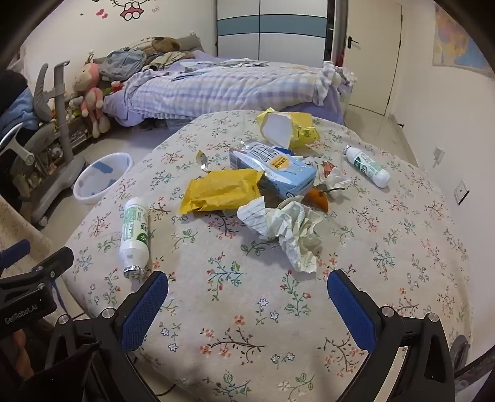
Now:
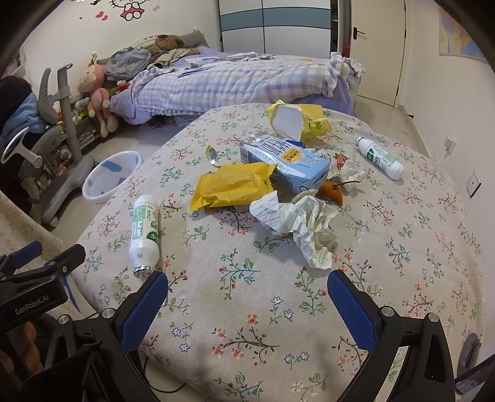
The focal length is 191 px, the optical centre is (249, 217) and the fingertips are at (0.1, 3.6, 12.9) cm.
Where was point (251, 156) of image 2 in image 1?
[240, 162]
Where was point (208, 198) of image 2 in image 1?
[197, 202]
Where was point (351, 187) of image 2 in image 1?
[337, 194]
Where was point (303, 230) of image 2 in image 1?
[288, 235]
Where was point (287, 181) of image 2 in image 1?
[275, 187]
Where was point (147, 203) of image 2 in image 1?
[137, 205]
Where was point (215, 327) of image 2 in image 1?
[203, 327]
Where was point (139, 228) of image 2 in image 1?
[129, 230]
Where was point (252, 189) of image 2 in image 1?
[240, 195]
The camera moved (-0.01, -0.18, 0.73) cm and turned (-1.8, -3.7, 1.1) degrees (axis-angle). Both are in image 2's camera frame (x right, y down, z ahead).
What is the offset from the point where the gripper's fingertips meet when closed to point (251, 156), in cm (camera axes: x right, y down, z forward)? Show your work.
In image 1: (240, 162)
Lens distortion: small
Corrected for the turn = (240, 162) rotated by (1.8, 3.7, -1.1) degrees = (251, 156)
Shift in x = 251 − 251 = 0 px, too small to triangulate
Depth ≈ 24.5 cm
Right of the camera ≈ 0.3 cm
Down from the camera ≈ -8.1 cm
Offset = (right, down, depth) − fingertips = (0.3, -8.1, 24.5) − (0.1, 3.6, 12.9) = (0.2, -11.7, 11.6) cm
Between the fingers? no
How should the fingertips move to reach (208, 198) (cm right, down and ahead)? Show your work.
In image 1: (197, 202)
Lens distortion: small
Corrected for the turn = (197, 202) rotated by (1.8, 3.7, -1.1) degrees = (210, 197)
Shift in x = 210 − 208 = 2 px, too small to triangulate
Depth ≈ 24.4 cm
Right of the camera ≈ -5.3 cm
Down from the camera ≈ -2.6 cm
Offset = (right, down, depth) − fingertips = (-5.3, -2.6, 24.4) − (0.1, 3.6, 12.9) = (-5.4, -6.2, 11.5) cm
Between the fingers? no
